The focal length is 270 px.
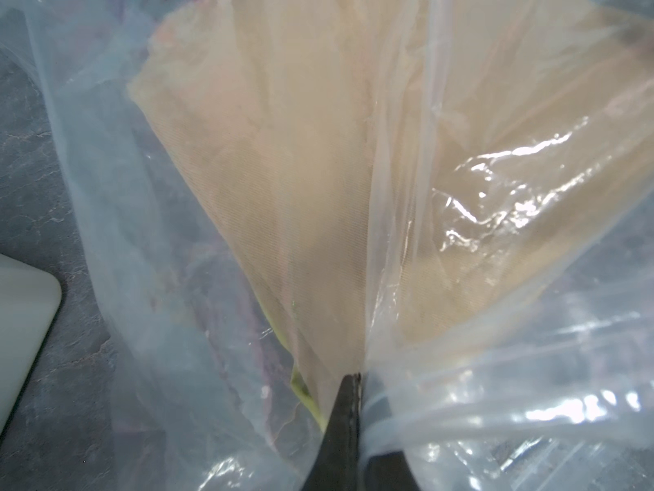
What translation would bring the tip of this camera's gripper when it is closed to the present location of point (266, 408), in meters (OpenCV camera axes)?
(-0.051, 0.057, 0.103)

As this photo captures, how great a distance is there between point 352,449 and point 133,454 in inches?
8.53

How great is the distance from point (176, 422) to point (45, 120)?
0.267 meters

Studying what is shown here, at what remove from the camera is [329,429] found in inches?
2.81

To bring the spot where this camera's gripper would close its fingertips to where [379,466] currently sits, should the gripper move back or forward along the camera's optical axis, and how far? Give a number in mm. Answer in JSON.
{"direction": "back", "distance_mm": 36}

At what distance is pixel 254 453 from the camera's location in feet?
0.647

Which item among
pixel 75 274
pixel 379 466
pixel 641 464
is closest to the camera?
pixel 379 466

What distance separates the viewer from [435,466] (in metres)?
0.166

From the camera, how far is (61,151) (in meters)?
0.259

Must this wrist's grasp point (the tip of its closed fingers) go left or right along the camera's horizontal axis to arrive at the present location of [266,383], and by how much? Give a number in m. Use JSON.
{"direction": "left", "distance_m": 0.052}

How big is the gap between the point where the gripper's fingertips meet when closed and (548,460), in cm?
15.9

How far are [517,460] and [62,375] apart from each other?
12.53 inches

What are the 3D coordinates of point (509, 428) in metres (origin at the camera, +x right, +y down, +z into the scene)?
(0.114, 0.107, 0.163)

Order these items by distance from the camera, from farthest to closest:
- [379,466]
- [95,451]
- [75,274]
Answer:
[75,274] → [95,451] → [379,466]

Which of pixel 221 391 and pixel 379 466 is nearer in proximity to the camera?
pixel 379 466

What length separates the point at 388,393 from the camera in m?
0.156

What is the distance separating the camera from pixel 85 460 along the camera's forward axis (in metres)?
0.212

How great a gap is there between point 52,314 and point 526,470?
340mm

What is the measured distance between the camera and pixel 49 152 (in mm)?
263

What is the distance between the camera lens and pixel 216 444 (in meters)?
0.204

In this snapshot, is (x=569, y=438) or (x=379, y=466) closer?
(x=379, y=466)

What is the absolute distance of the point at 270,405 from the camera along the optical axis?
198mm

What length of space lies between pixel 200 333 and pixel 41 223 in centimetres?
16.7

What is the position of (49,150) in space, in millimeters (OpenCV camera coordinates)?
(-238, -77, 263)

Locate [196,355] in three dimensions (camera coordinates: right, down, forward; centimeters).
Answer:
(-9.3, 7.5, 21.2)

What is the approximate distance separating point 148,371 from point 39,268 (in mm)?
125

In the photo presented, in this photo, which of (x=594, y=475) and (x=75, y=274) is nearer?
(x=594, y=475)
